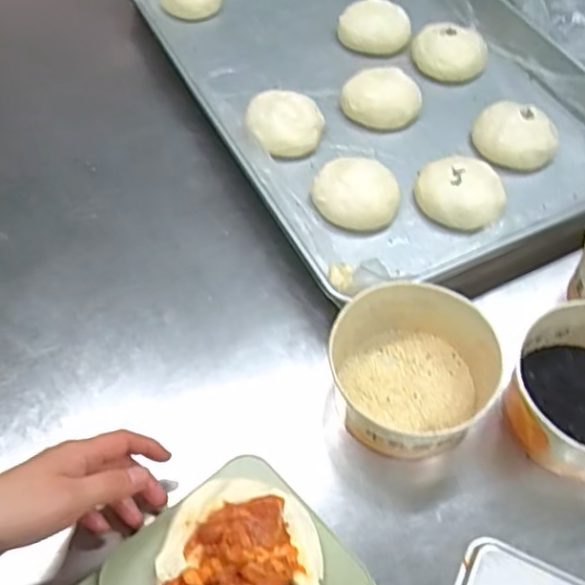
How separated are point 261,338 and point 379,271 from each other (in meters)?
0.121

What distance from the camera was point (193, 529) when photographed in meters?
0.425

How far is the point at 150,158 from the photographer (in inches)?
27.32

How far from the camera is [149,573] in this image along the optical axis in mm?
419

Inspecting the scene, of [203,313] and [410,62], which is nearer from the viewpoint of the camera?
[203,313]

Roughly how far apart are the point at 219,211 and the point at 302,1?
0.398 meters

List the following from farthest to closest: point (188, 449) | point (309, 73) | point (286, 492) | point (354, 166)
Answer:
point (309, 73), point (354, 166), point (188, 449), point (286, 492)

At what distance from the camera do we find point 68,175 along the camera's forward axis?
691 mm

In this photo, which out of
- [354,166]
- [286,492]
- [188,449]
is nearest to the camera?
[286,492]

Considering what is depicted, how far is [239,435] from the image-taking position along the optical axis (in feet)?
1.731

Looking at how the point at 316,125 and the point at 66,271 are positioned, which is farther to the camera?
the point at 316,125

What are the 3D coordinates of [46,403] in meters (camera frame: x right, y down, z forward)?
(-0.203, 0.091, 0.529)

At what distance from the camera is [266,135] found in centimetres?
68.6

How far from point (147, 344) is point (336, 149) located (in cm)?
29.8

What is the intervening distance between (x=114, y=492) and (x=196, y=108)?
0.462 metres

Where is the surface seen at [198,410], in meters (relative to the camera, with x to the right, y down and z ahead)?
(-0.079, 0.100, 0.537)

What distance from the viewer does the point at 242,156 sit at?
66.8 centimetres

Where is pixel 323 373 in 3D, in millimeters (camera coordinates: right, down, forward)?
(26, 69, 545)

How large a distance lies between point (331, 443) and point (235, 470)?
0.096 metres

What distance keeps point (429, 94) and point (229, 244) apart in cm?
32.0

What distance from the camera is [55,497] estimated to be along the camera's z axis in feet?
1.227

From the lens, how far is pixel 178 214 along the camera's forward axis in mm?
650

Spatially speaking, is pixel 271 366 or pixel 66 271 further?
pixel 66 271
